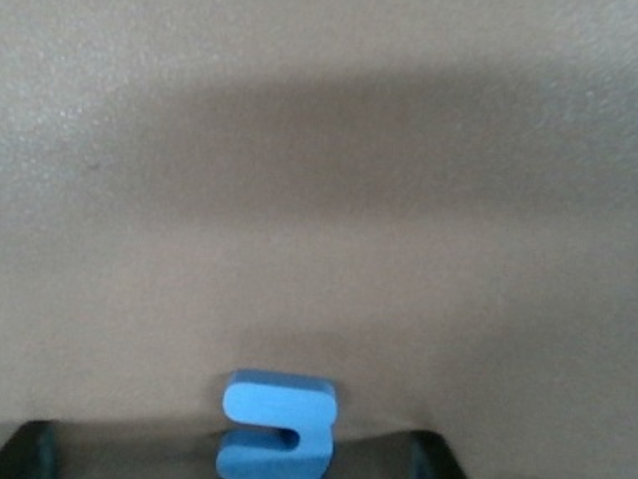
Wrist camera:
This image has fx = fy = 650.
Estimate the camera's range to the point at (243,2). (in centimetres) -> 13 cm.
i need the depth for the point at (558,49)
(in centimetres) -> 13 cm.
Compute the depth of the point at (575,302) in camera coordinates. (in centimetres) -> 14 cm.
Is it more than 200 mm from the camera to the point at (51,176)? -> No.
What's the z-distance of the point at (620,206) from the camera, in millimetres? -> 139 mm.
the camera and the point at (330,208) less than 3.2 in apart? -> No.
